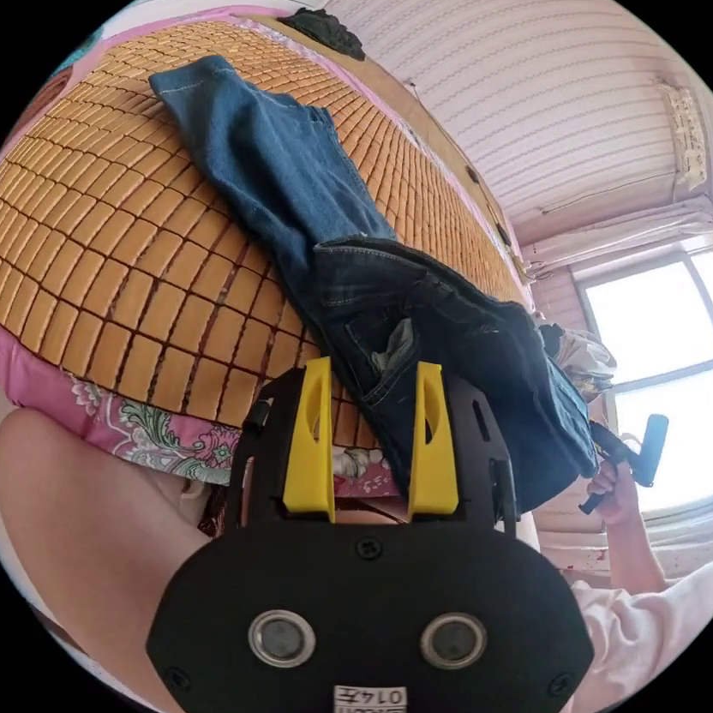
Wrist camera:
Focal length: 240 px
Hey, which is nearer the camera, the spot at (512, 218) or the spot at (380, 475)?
the spot at (380, 475)
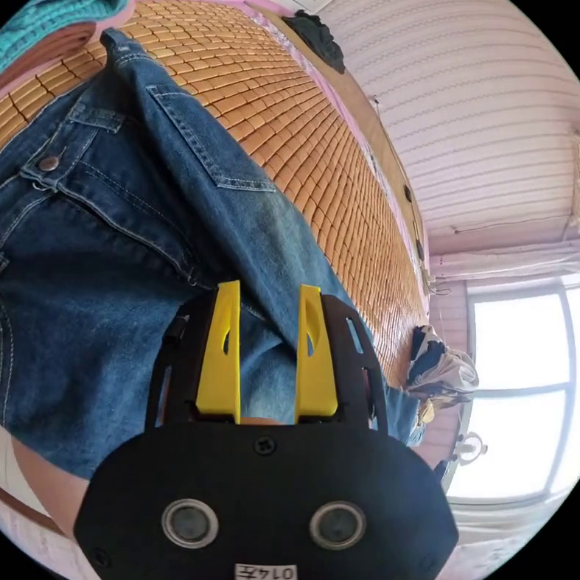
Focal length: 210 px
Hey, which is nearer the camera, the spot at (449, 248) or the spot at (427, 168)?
the spot at (427, 168)
